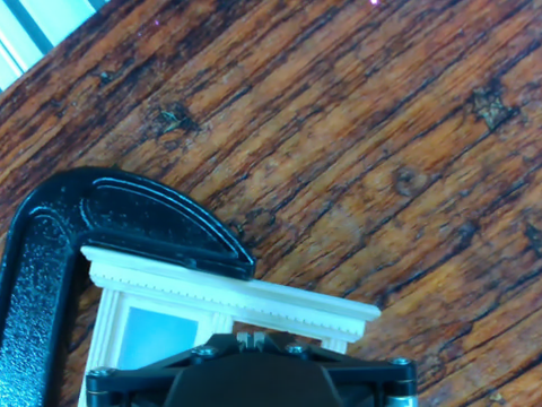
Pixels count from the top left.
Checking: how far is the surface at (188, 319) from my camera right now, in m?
0.284

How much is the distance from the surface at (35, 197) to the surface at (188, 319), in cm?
10.9

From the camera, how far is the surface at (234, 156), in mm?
294

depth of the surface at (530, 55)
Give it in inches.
11.3

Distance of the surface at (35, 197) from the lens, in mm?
281

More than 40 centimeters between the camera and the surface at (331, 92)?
No

